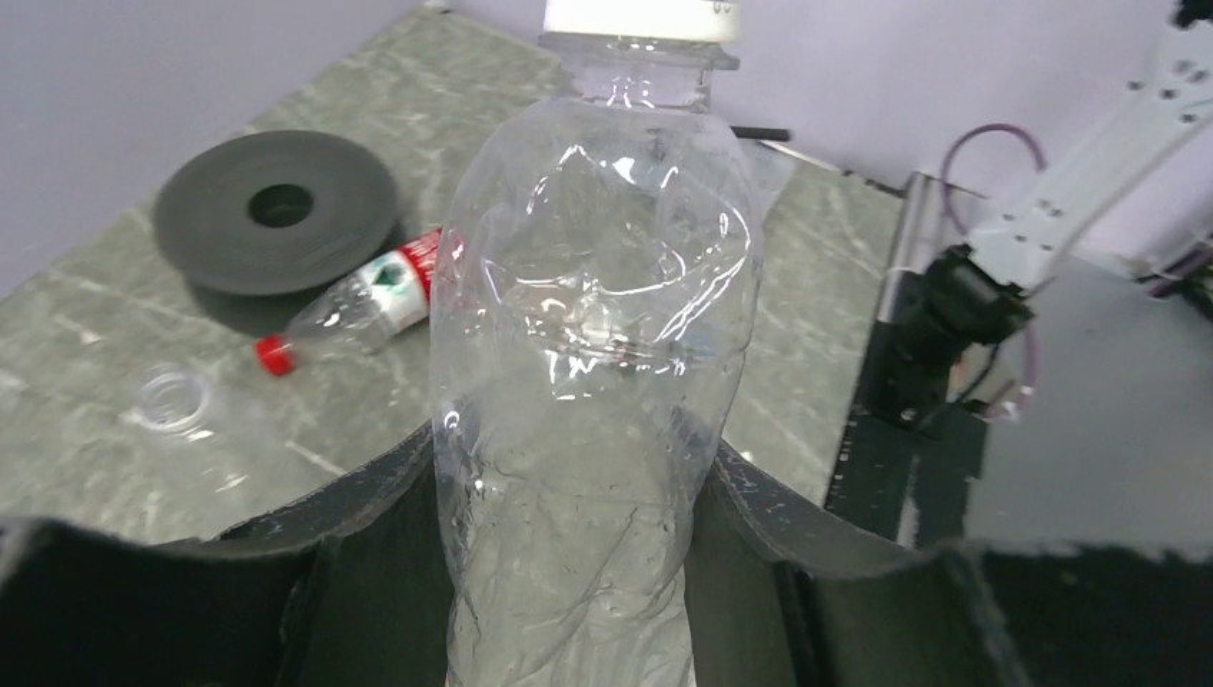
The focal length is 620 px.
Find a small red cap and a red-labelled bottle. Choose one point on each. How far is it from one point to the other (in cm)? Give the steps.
Small red cap: at (271, 349), depth ≈ 50.0 cm
Red-labelled bottle: at (376, 301), depth ≈ 51.5 cm
Difference across the image ≈ 9.1 cm
Depth difference = 51.5 − 50.0 = 1.5 cm
Straight-line distance = √(difference across the image² + depth difference²) = √(9.1² + 1.5²) = 9.2 cm
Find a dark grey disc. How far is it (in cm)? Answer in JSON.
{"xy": [275, 213], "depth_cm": 55.3}
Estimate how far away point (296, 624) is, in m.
0.057
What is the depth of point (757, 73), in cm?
78.2
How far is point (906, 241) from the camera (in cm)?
71.5
